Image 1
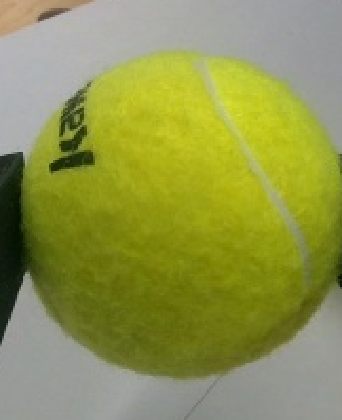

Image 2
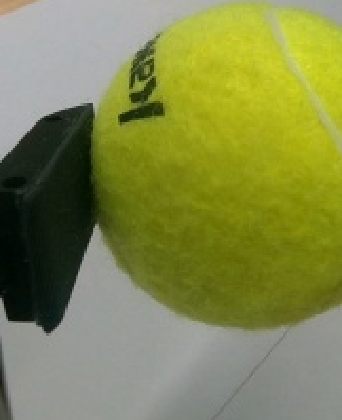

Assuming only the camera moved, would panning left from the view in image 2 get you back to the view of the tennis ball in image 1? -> No
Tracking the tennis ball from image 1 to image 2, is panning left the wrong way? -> Yes
